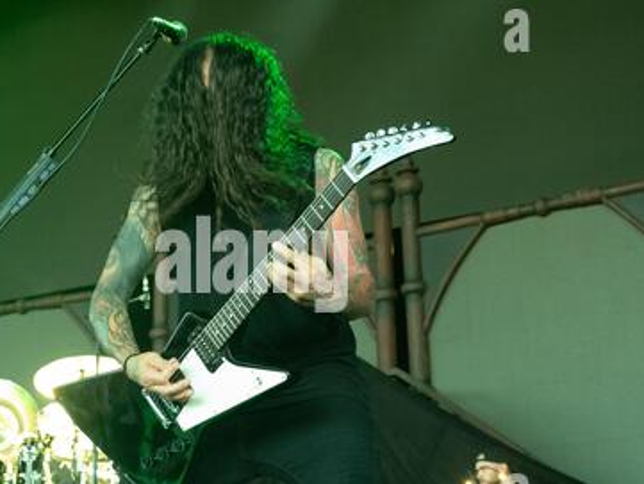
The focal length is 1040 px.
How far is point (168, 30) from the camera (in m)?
2.287
